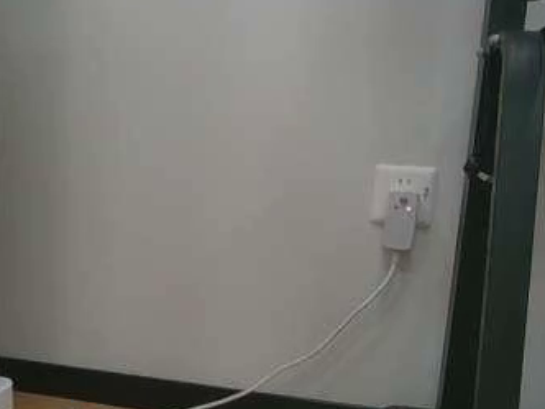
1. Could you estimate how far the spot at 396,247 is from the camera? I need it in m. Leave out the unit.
0.954
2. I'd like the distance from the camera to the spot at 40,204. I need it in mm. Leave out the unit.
1064
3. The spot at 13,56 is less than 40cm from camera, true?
no
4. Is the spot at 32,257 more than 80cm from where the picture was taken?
yes
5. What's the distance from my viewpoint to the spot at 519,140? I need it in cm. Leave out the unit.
69.2
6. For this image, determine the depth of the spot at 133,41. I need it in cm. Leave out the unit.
102.3
